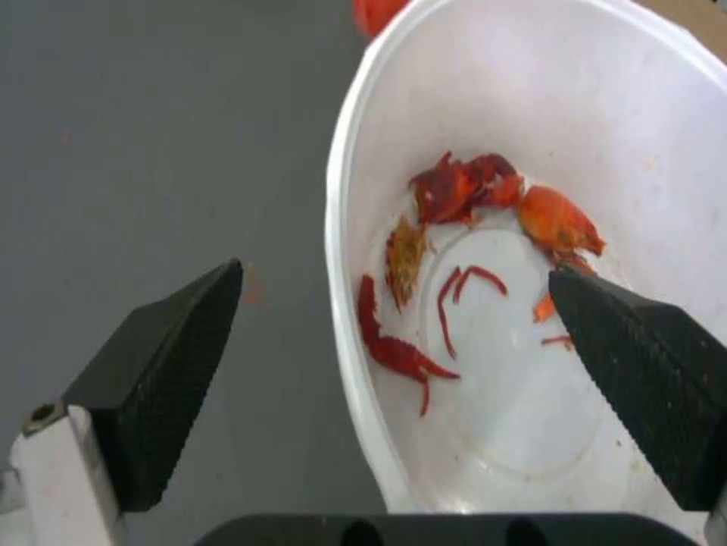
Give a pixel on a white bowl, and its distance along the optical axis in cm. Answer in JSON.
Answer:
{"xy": [531, 431], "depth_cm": 20.0}

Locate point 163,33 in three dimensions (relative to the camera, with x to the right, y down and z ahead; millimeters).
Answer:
(-139, -123, 254)

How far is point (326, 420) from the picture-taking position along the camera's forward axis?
0.184m

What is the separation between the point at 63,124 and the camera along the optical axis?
0.216 meters

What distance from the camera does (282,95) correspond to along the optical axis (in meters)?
0.254

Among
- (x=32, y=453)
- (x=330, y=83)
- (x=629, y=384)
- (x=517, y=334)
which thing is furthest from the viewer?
(x=330, y=83)

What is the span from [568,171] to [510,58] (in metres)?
0.069

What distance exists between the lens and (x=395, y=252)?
0.209 metres

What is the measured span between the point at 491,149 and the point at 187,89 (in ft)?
0.654

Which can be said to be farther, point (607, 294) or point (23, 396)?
point (23, 396)

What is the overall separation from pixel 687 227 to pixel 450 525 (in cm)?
22.7

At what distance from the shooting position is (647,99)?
7.86 inches

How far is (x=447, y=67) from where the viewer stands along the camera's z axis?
190mm

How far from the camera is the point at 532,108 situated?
0.218 m

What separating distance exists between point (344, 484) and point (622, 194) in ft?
0.665

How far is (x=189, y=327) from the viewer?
8.8 centimetres

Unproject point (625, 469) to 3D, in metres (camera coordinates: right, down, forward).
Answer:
(0.141, 0.080, 0.196)

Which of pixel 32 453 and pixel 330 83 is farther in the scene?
pixel 330 83
